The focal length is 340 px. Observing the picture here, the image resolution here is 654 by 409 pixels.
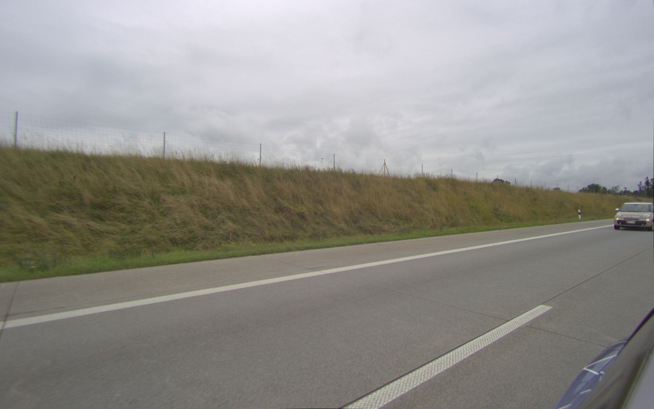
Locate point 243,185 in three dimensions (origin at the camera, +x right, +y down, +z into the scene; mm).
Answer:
(-3825, -682, 16237)

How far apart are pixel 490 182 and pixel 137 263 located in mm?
35616

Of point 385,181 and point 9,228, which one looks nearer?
point 9,228

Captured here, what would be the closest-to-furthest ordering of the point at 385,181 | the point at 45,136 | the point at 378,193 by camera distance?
the point at 45,136, the point at 378,193, the point at 385,181

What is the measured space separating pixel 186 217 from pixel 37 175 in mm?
5082

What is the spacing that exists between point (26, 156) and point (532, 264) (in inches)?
650

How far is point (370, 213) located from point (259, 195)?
22.0 feet

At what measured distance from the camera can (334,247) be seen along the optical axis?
429 inches

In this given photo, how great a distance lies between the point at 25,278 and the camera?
21.1 ft

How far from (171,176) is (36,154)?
15.1 feet

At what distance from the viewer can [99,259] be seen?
25.8 feet

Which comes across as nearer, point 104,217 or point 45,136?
point 104,217

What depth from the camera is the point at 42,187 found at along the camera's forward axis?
436 inches

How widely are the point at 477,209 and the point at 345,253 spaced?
21.2 metres

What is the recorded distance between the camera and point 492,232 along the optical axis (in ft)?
53.7

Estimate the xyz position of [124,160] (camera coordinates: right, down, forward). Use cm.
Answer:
(-846, -167, 1443)

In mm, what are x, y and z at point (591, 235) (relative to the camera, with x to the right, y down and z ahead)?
(12114, 1521, 15236)

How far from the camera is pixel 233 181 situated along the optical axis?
52.3 ft

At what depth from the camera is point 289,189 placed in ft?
57.9

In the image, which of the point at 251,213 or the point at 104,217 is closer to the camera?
the point at 104,217

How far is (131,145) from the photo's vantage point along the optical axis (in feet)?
49.1

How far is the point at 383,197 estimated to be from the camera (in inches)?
849

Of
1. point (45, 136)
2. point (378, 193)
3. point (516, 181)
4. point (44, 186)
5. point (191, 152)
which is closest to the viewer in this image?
point (44, 186)
